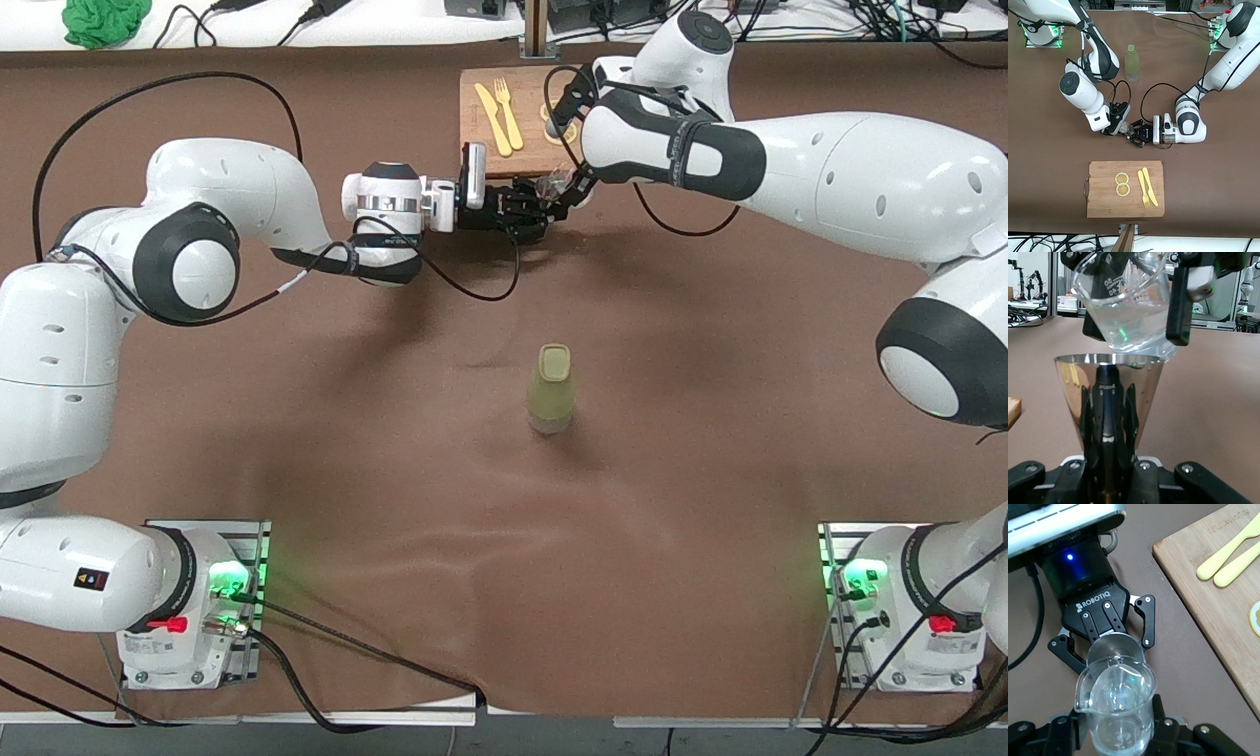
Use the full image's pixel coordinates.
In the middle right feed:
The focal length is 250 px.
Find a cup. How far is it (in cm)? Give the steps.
Position in the image: (1124, 291)
Edges: (1079, 300), (1169, 297)
Size in the image = sqrt((1169 - 1079)^2 + (300 - 297)^2) = 90 px
True size ≈ 6.2 cm
Depth = focal length * true size / size in the image = 250 * 6.2 / 90 = 17.2 cm
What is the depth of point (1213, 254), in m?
0.157
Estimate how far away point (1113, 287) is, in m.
0.168
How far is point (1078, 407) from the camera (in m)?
0.107
